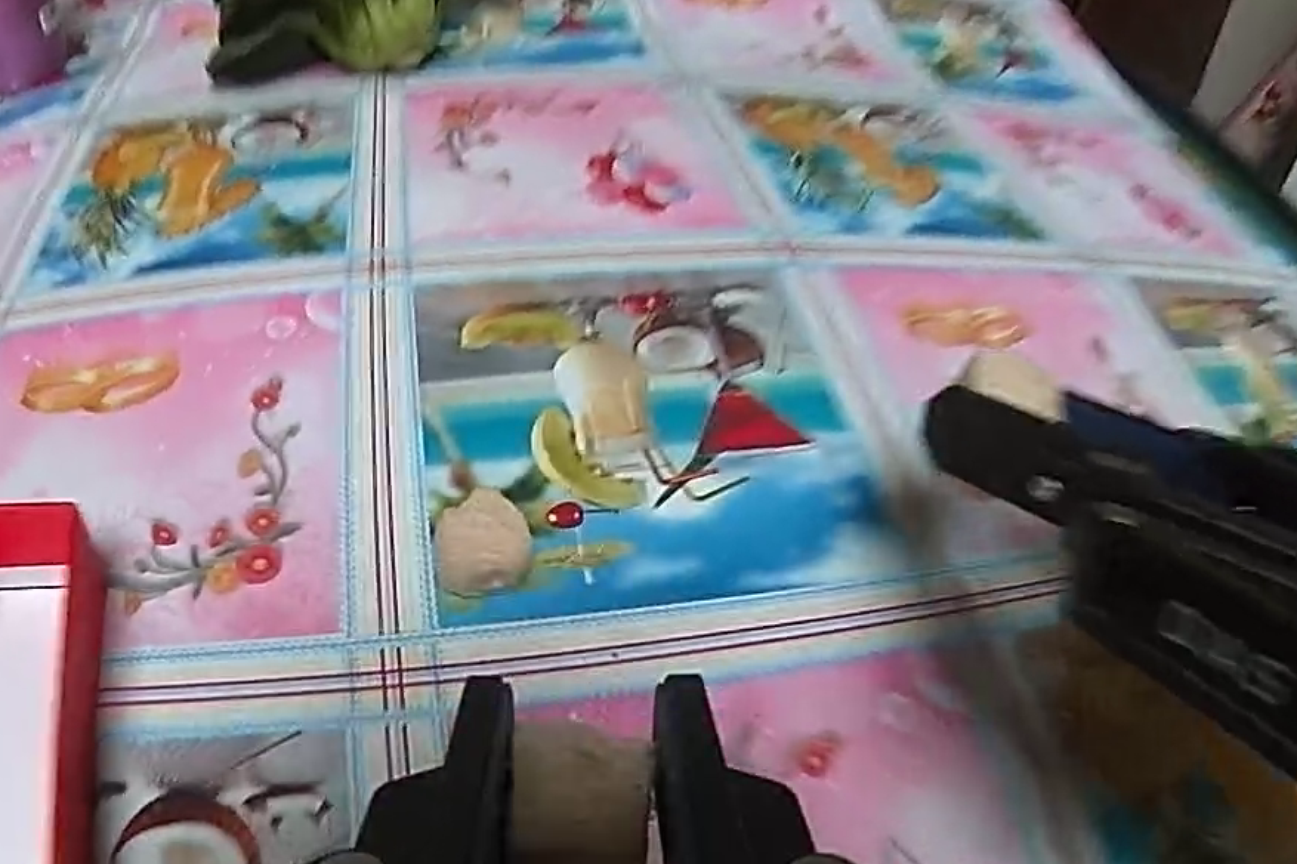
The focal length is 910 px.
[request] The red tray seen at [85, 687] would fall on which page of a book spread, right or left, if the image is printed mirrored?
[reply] right
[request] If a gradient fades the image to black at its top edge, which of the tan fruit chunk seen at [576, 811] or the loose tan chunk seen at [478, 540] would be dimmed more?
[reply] the loose tan chunk
